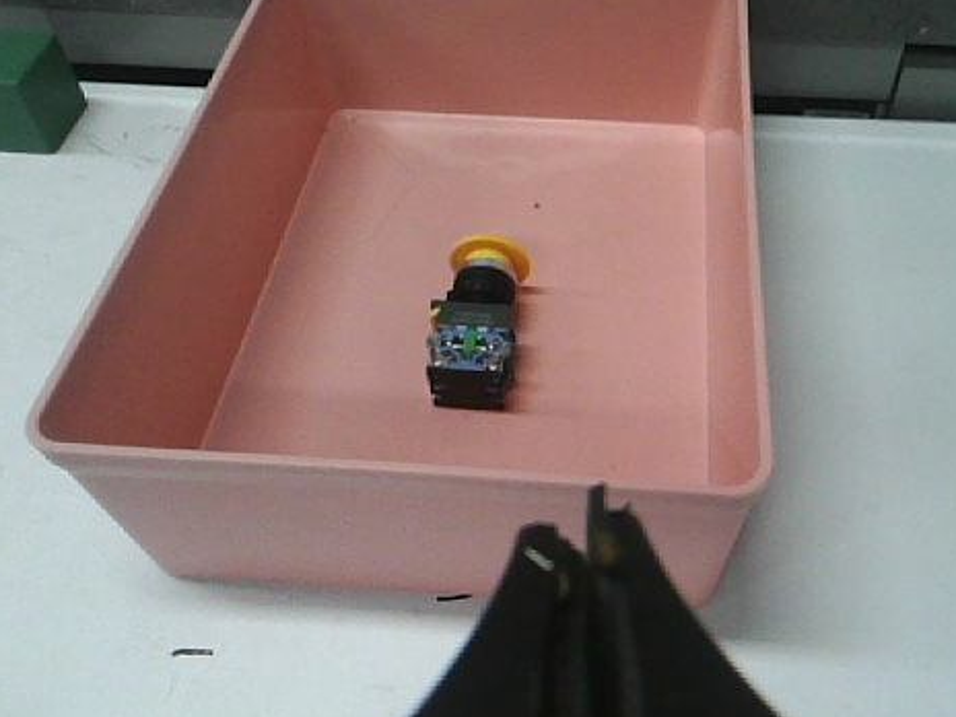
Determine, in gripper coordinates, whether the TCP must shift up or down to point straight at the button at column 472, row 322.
down
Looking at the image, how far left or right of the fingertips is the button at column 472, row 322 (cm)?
left 4.6
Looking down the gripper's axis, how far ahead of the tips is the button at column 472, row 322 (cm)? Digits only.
31.7
